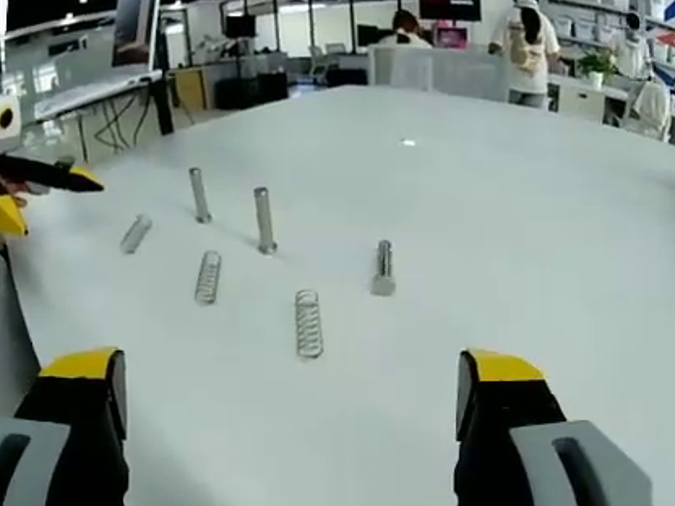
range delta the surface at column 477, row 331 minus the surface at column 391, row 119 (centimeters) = -50.3
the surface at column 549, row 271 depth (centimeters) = 25.7
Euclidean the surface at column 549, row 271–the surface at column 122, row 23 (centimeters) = 95.9
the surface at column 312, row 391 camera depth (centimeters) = 18.1
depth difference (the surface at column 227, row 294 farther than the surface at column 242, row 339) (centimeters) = 3.7
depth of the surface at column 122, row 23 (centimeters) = 57.8
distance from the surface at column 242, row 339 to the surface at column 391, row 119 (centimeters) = 64.1
